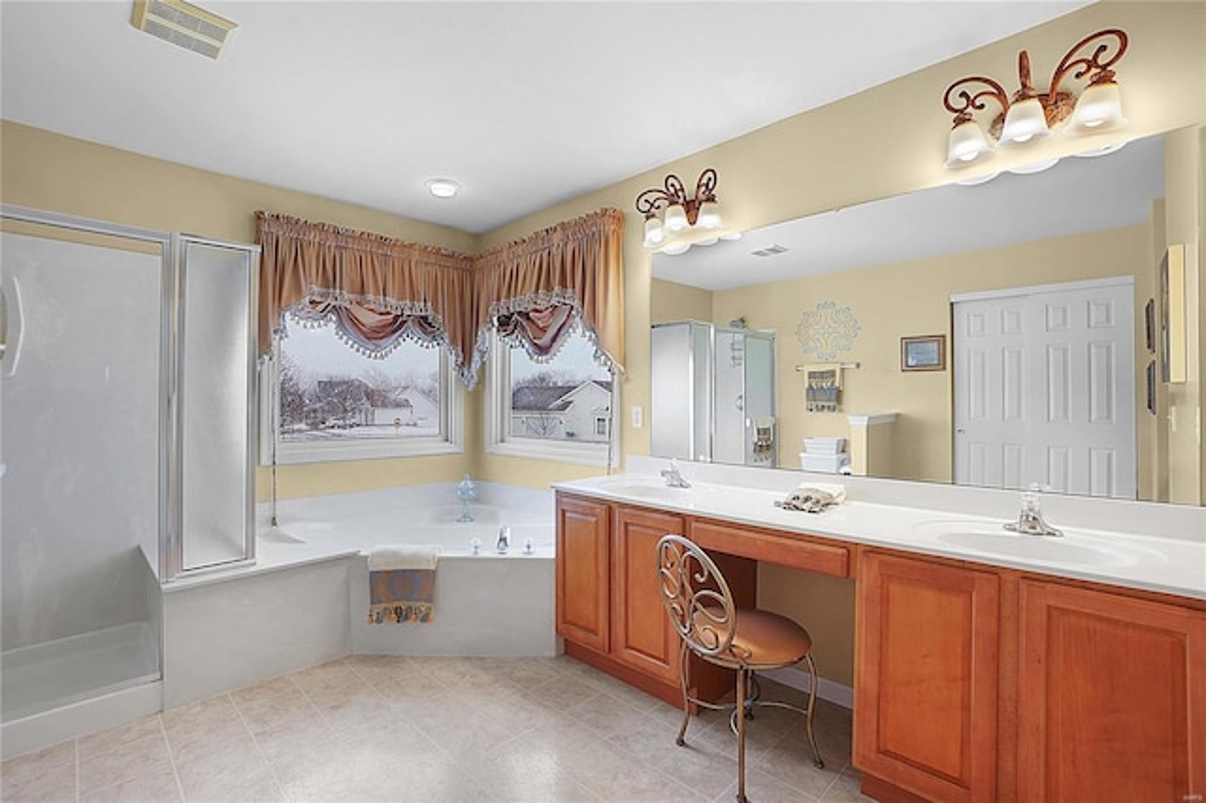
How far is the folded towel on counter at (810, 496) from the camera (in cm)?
223.6
